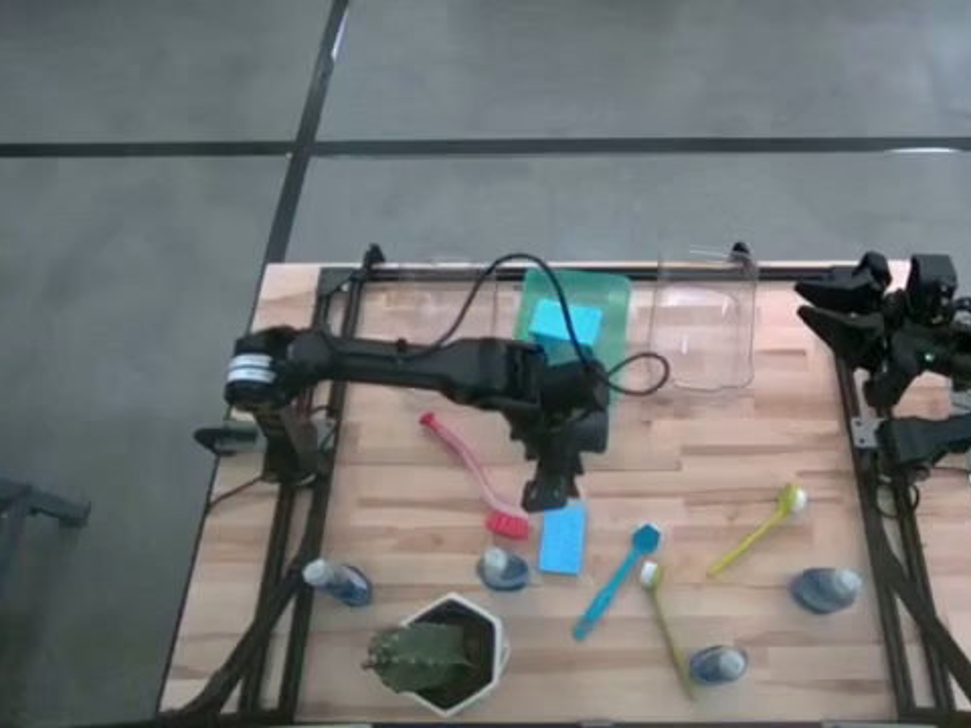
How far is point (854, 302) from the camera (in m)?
0.66
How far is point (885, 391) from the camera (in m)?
0.58
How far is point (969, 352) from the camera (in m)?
0.62
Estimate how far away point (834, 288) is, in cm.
65.1
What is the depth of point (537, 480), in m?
0.78
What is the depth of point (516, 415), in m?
0.75
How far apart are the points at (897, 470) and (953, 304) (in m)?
0.41
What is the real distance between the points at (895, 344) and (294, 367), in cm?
57.0
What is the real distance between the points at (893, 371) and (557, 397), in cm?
33.9
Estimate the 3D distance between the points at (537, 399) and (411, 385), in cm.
13.6
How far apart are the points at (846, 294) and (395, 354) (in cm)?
46.8
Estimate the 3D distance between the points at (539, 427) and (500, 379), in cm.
10.8
